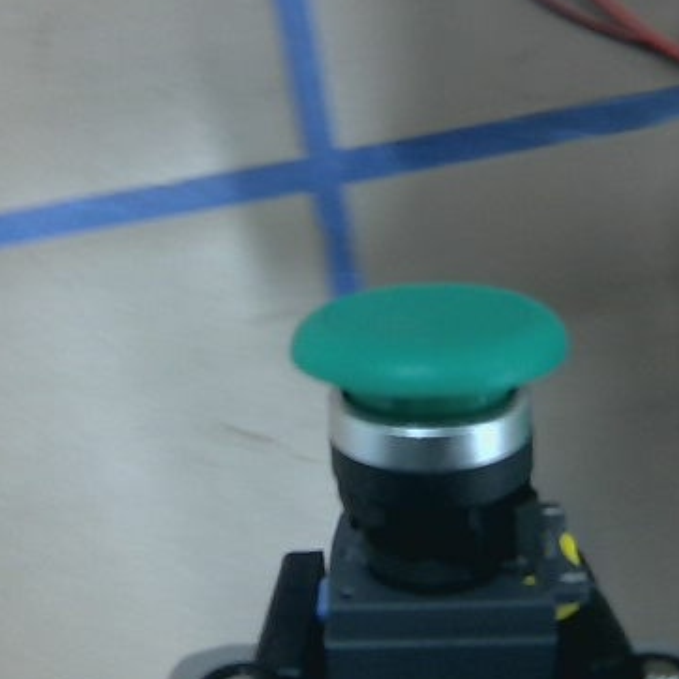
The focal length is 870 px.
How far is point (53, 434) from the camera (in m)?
0.269
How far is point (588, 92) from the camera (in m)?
0.247
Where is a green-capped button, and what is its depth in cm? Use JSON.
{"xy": [415, 351], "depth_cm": 12.9}
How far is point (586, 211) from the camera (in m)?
0.254
